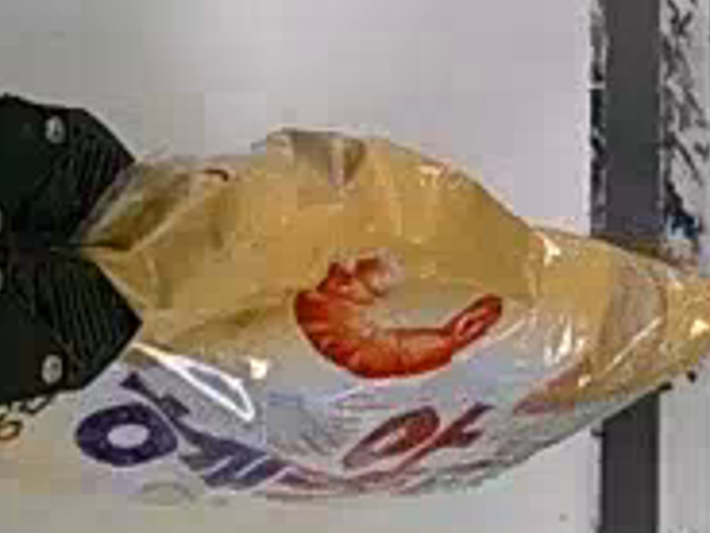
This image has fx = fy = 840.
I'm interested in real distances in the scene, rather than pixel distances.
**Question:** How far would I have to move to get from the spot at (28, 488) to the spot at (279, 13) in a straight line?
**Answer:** Roughly 22.8 cm

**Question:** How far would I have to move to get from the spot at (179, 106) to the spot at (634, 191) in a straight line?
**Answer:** Roughly 208.7 cm

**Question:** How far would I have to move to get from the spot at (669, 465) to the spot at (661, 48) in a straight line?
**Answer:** Roughly 122.2 cm

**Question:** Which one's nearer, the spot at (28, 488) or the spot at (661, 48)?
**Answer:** The spot at (28, 488)

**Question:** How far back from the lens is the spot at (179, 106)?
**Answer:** Roughly 34.8 cm

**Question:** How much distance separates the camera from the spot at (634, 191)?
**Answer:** Roughly 225.2 cm

